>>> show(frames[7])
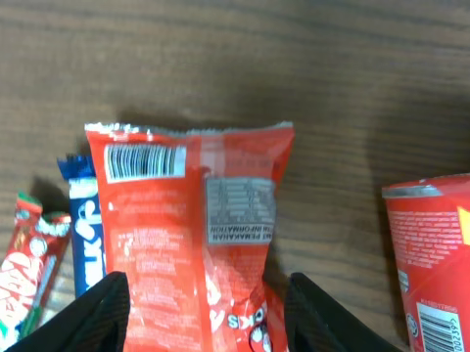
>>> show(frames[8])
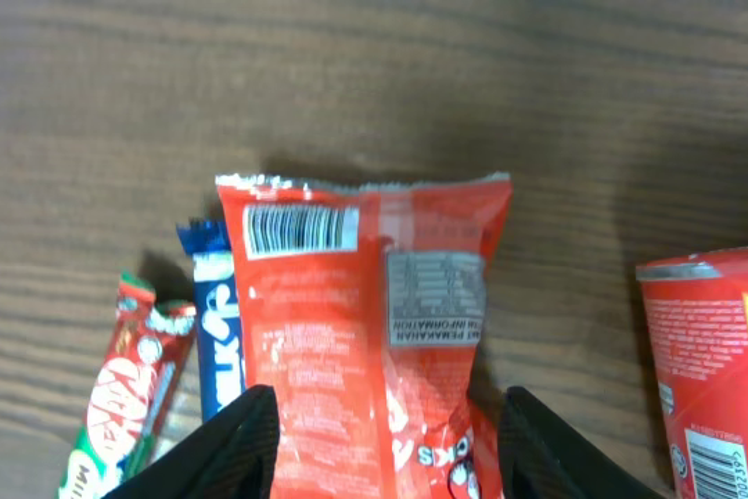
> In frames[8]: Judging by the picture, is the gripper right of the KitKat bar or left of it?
Right
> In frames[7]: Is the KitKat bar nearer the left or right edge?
Left
